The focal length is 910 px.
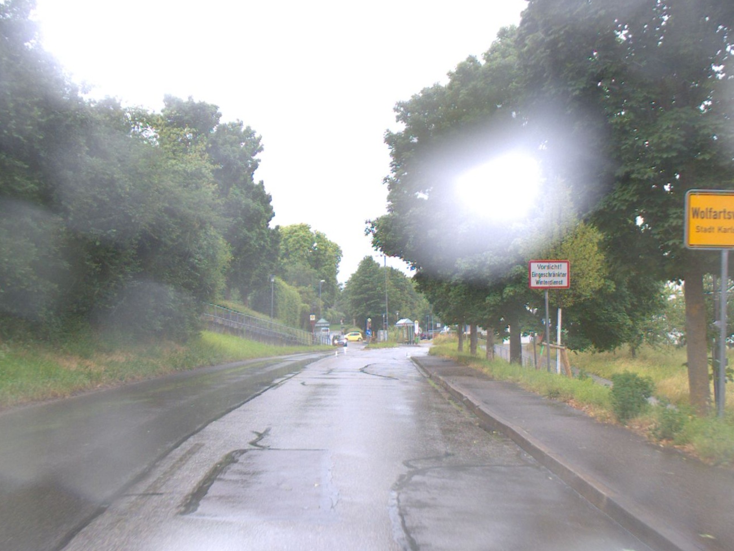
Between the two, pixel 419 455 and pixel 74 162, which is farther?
pixel 74 162

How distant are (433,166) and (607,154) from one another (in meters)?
19.6

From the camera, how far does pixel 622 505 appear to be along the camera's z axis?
22.1 feet

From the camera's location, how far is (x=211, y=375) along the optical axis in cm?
3027

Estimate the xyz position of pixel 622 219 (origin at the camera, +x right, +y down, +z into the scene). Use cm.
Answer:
(371, -77, 1338)

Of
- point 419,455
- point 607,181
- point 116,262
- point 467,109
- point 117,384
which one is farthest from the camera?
point 467,109

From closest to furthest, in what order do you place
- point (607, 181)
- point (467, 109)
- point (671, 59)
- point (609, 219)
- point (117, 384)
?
point (671, 59), point (609, 219), point (607, 181), point (117, 384), point (467, 109)

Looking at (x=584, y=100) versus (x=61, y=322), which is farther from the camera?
(x=61, y=322)

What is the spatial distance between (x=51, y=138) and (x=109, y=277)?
4261 mm

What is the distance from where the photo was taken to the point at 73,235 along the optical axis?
60.0 ft

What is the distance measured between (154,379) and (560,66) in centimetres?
1274

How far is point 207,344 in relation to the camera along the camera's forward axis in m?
34.3

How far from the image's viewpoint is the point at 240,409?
13329 millimetres

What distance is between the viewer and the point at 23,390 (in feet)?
45.7

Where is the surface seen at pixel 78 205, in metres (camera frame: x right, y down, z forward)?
(-5.62, -1.29, 17.57)

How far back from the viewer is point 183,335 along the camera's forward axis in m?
31.2

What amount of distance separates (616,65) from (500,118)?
58.7 ft

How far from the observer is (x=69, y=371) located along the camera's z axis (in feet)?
56.1

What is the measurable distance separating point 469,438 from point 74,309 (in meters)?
11.9

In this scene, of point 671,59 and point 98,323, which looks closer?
point 671,59

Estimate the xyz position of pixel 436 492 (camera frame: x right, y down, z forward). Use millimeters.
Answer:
(563, 1660, 7323)

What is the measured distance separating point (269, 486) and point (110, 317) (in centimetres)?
1793

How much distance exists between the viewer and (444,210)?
30022 mm
